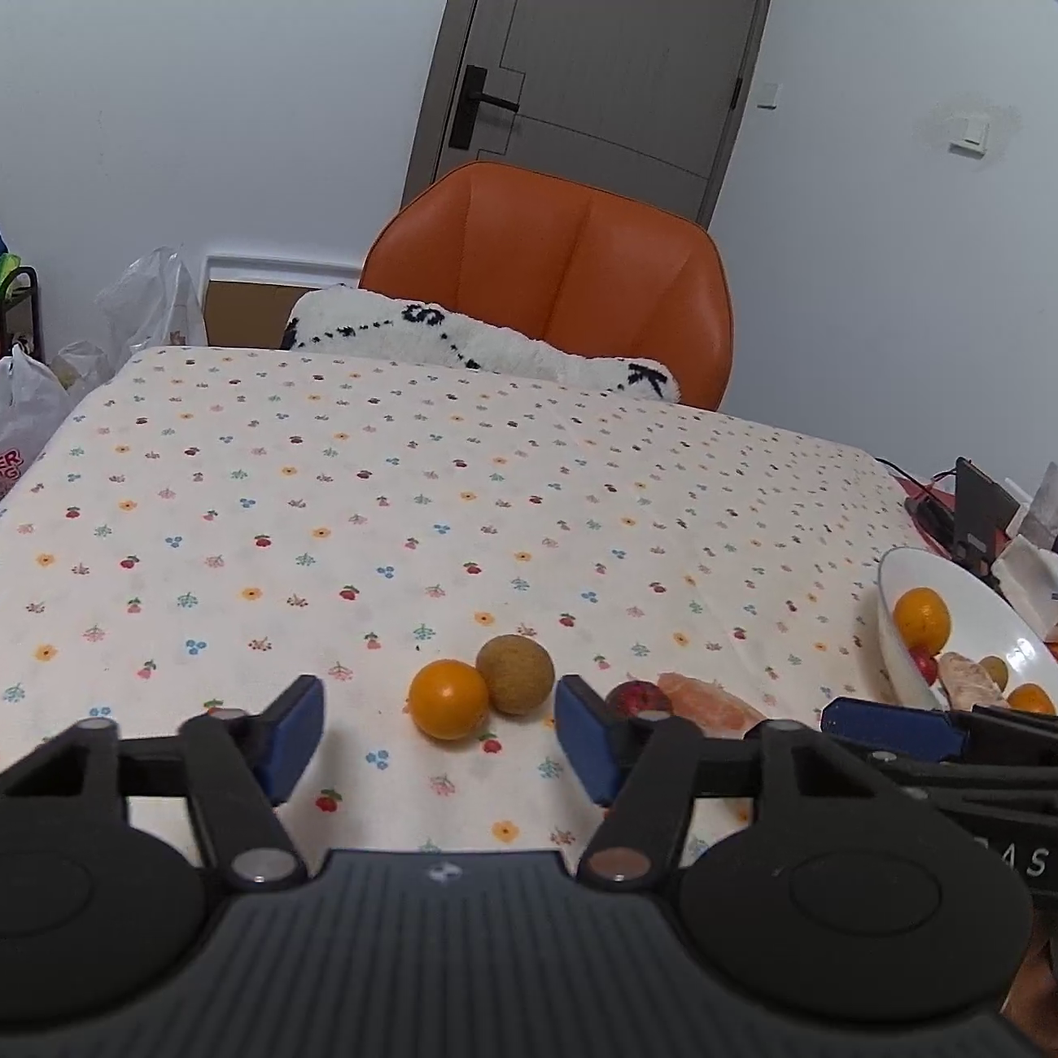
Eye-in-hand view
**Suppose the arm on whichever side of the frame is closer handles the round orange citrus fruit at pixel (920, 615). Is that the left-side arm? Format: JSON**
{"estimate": "no"}

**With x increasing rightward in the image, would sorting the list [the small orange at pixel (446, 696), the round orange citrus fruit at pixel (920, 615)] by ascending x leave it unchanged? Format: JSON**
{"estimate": "yes"}

